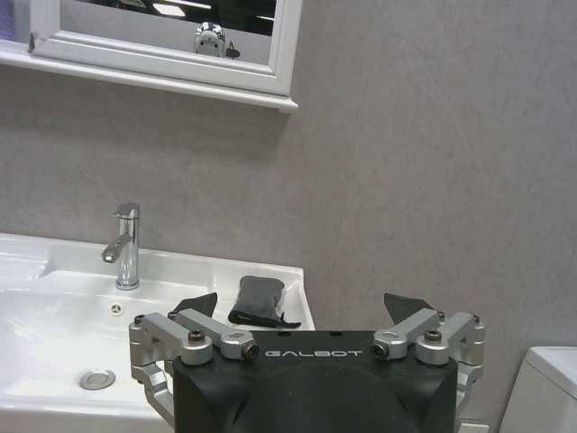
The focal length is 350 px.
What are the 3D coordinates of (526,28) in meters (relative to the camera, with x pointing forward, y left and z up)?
(0.793, -0.555, 0.434)

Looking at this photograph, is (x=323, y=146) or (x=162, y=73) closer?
(x=162, y=73)

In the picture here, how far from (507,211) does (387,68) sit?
477 millimetres

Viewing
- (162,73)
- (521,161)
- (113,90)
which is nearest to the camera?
(162,73)

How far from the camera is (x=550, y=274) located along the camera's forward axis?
0.94m

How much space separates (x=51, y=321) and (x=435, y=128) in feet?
3.13

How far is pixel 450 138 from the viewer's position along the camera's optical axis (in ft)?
2.75

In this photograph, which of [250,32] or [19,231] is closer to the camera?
[250,32]

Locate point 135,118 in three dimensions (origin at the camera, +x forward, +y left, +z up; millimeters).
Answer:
(778, 329, 223)

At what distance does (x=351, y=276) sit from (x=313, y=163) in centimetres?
30.7

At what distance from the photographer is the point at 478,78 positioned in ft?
2.66

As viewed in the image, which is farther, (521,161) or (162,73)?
(521,161)

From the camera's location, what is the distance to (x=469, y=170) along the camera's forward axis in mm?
859

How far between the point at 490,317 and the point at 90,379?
98.7cm

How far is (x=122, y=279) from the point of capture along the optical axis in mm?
777

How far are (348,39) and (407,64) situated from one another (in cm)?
14.8

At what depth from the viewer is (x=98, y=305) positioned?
740 millimetres

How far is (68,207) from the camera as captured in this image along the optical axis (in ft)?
2.66

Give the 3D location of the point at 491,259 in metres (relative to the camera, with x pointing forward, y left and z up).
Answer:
(0.917, -0.547, -0.107)

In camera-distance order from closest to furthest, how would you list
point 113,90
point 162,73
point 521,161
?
point 162,73
point 113,90
point 521,161

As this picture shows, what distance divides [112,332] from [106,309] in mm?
50

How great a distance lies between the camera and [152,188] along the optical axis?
0.82 metres

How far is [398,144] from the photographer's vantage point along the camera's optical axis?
2.735 feet
